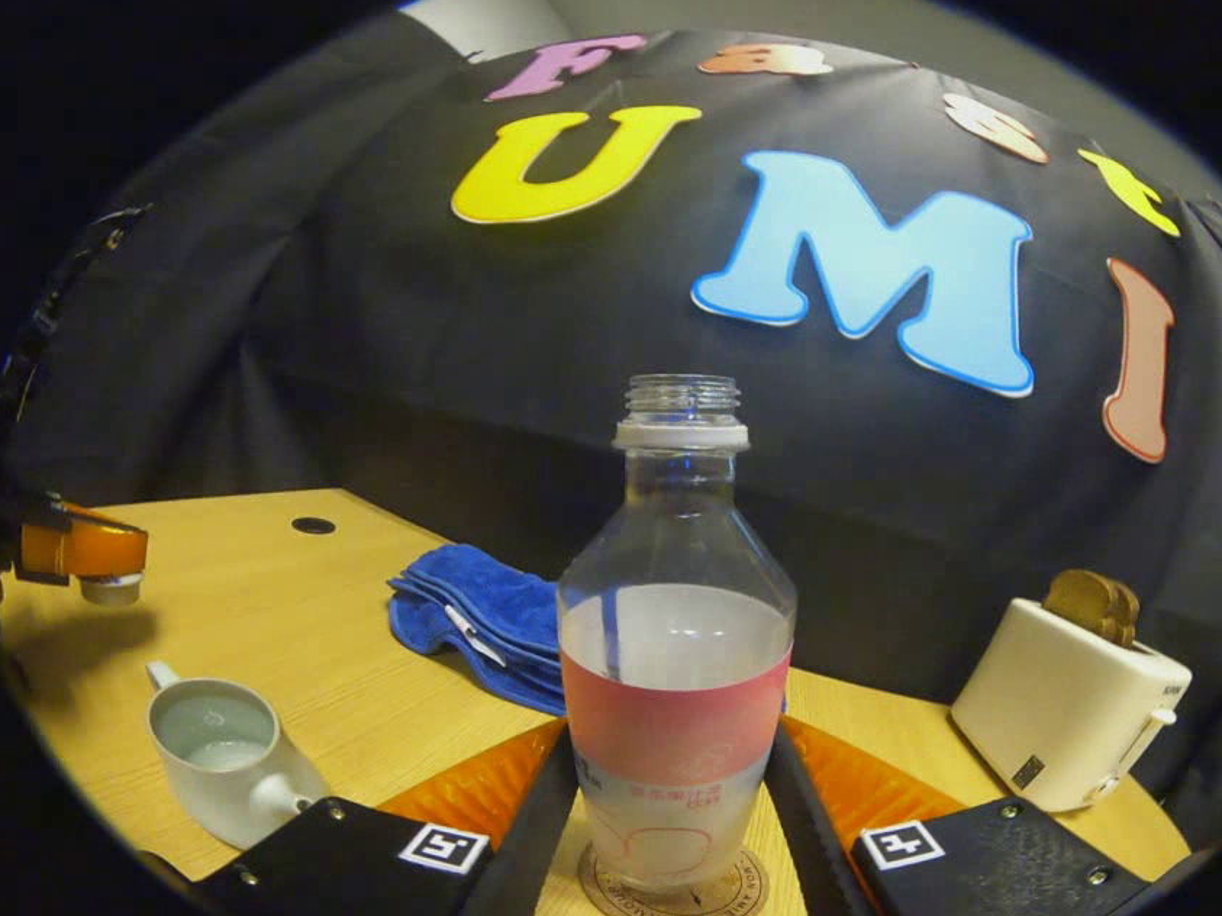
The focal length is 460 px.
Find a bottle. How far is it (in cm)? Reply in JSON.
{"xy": [676, 592], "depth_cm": 9.1}
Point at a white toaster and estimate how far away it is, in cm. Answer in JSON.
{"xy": [1024, 722], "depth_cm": 26.6}
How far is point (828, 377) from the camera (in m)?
0.416
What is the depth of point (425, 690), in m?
0.253
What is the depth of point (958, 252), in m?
0.360
